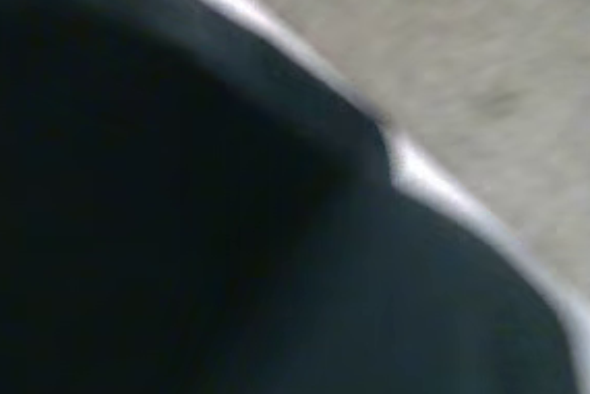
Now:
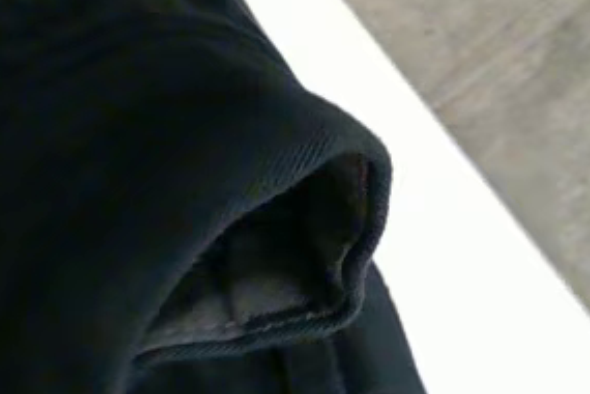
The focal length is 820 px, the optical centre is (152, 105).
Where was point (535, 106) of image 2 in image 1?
out of view
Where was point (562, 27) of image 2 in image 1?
out of view
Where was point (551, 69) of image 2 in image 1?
out of view
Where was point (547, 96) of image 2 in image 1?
out of view
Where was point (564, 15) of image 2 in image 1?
out of view
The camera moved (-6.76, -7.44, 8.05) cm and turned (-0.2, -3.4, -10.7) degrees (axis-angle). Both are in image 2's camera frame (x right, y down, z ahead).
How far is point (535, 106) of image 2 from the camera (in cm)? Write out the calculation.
Same point in image 1: out of view, so can't triangulate
Depth: about 60.7 cm
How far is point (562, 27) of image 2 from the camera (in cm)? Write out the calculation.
Same point in image 1: out of view, so can't triangulate
Depth: about 59.6 cm
